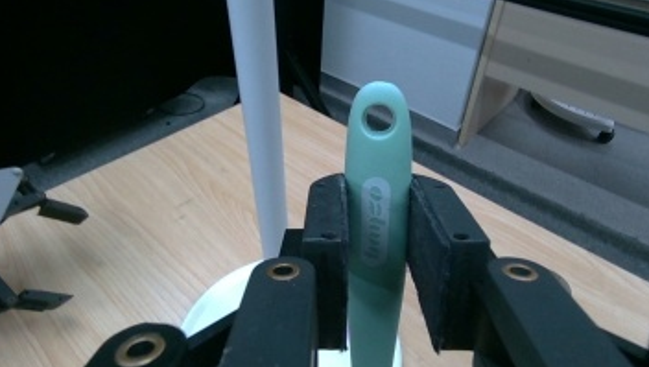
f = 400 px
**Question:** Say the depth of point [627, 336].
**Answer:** I'd estimate 0.38 m.

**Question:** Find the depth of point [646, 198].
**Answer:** 1.35 m, roughly.

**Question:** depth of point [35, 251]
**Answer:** Looks like 0.46 m.

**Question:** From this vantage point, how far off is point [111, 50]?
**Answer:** About 1.35 m from the camera.

